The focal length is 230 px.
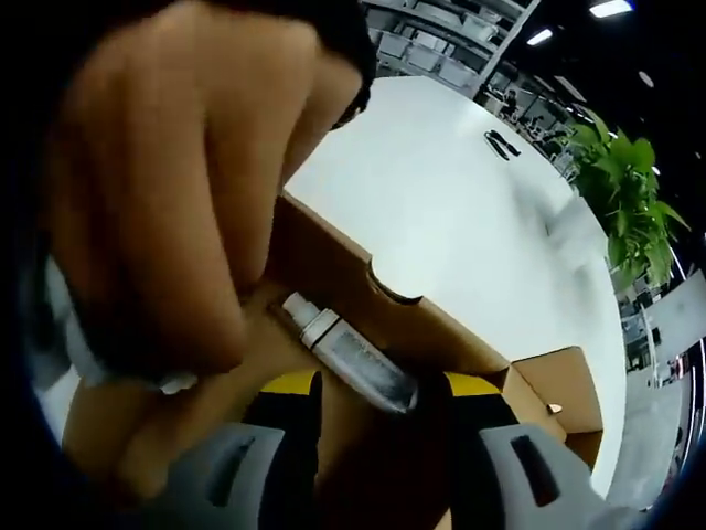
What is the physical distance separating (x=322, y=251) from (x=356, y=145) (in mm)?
264

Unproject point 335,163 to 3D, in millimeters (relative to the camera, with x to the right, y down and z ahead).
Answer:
(-42, -134, 273)

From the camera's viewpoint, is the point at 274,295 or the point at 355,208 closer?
the point at 274,295

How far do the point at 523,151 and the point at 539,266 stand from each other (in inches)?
31.92

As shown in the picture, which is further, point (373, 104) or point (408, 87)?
point (408, 87)

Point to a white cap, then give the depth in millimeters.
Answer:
[298,309], 146 millimeters

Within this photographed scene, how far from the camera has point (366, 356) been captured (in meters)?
0.140

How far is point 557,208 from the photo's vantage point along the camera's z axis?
56.1 centimetres

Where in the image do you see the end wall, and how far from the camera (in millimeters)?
(332,271), 118 millimeters

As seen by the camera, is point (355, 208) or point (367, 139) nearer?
point (355, 208)

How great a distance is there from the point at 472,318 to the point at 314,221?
0.626ft

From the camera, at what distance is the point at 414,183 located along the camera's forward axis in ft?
0.992

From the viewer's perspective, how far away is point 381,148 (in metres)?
0.326

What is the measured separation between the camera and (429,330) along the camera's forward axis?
106 millimetres

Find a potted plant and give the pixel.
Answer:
(635, 199)

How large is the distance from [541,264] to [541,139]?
17.269 feet

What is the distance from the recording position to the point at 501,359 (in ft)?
0.322

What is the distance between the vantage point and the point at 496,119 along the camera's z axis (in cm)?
100.8

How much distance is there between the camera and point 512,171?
521mm

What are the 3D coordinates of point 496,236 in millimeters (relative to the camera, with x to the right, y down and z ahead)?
(192, -49, 310)
